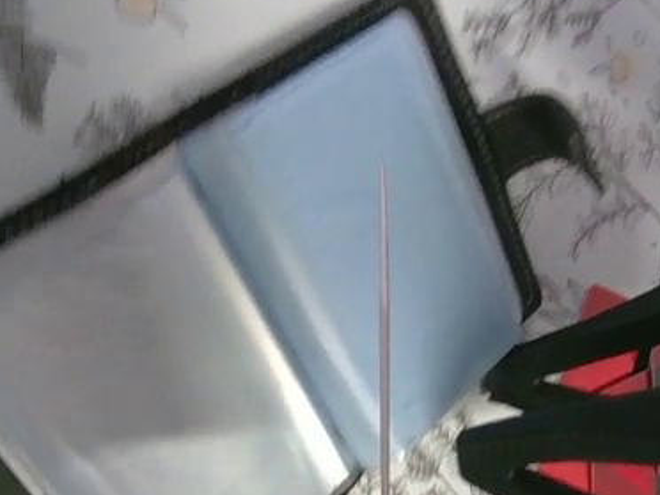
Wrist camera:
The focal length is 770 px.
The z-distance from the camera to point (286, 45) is 0.18m.
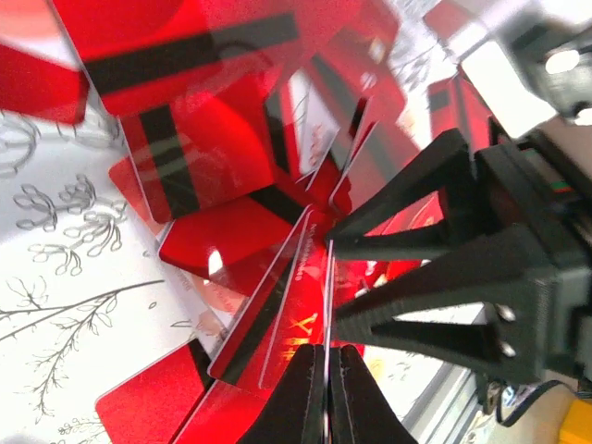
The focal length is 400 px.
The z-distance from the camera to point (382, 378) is 0.27m.
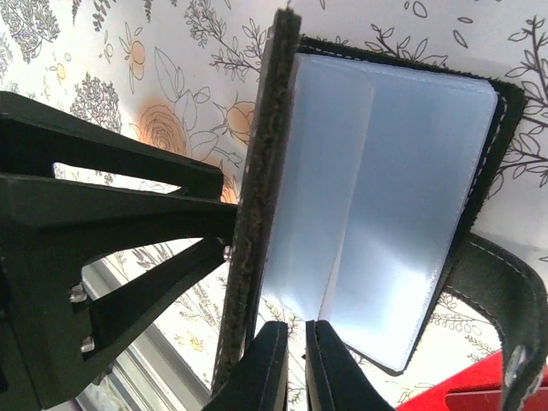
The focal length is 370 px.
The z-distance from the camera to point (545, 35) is 0.08m.
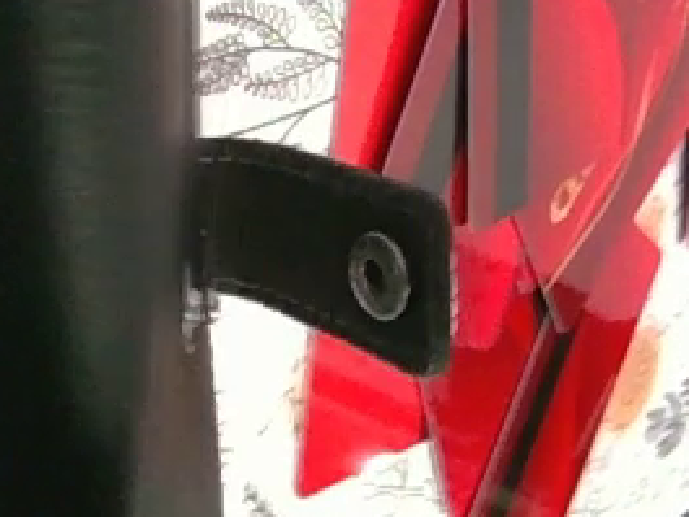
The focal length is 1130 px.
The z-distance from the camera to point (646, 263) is 0.28m.
